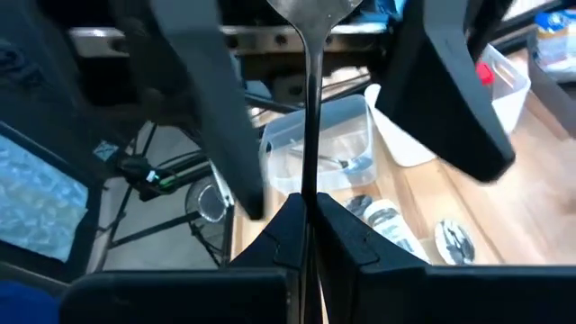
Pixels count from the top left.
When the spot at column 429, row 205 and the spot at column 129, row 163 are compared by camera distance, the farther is the spot at column 129, row 163.
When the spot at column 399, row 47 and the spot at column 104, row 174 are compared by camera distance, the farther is the spot at column 104, row 174.
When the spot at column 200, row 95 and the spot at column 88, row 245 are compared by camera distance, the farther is the spot at column 88, row 245.
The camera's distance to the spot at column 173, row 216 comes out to 202.0 cm.
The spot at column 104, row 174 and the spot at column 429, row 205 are 64.0 cm apart.
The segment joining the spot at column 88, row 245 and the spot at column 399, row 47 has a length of 256.3 cm.
